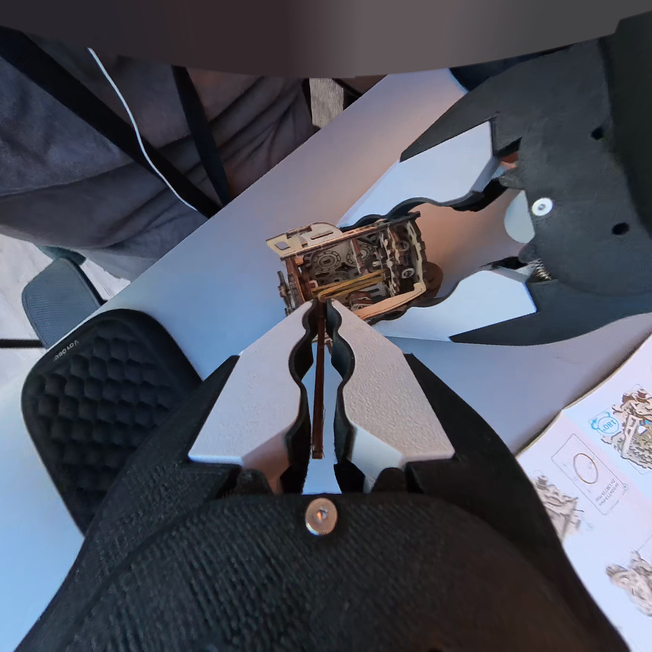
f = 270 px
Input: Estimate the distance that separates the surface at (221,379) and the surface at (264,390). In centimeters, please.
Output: 1.5 cm
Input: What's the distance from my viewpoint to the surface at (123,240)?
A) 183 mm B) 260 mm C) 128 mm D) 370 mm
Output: B
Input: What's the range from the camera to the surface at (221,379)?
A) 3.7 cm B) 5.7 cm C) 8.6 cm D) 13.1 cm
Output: C
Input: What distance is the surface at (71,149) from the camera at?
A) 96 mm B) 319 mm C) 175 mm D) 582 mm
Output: C
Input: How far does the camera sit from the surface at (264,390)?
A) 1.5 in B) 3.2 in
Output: B
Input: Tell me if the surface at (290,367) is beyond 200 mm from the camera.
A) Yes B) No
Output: B
